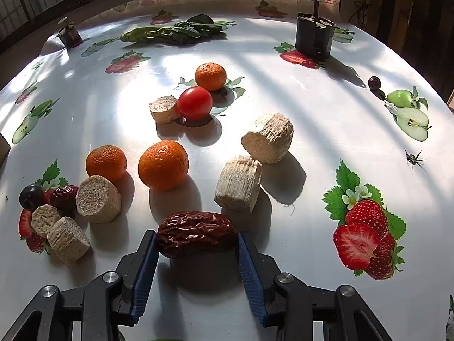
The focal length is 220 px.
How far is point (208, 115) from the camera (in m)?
0.19
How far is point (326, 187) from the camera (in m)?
0.14
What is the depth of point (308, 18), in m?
0.23
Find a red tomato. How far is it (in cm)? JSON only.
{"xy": [195, 102], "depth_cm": 17.3}
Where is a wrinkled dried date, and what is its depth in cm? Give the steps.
Pixel: (185, 232)
Edge pixels: (157, 237), (233, 226)
Size in the image = sqrt((233 - 157)^2 + (237 - 226)^2) = 77 px
True size ≈ 4.2 cm
Depth = focal length * true size / size in the image = 220 * 4.2 / 77 = 12.0 cm
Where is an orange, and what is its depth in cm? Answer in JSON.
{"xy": [164, 164], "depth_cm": 13.5}
